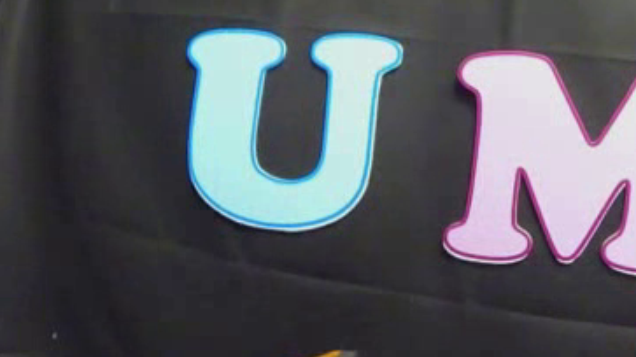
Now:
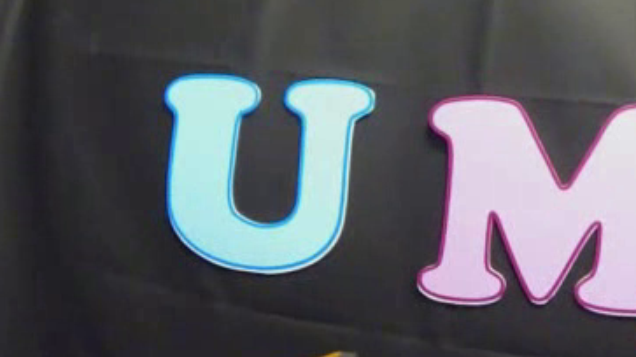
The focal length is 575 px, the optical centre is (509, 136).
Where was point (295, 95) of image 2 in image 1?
[321, 49]
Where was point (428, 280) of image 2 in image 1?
[454, 238]
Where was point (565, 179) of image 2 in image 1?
[594, 135]
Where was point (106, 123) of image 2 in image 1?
[125, 81]
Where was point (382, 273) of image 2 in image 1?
[408, 229]
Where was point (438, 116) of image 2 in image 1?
[467, 70]
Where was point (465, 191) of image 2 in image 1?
[493, 147]
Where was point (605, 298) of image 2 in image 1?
[631, 258]
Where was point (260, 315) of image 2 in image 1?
[280, 275]
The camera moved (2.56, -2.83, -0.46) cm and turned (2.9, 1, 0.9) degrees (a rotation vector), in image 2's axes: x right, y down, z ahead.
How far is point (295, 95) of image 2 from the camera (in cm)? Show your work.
In image 1: (321, 49)
Lens distortion: too large to triangulate
Estimated depth ~ 79.1 cm
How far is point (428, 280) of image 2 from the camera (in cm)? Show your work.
In image 1: (454, 238)
Lens distortion: too large to triangulate
Estimated depth ~ 75.0 cm
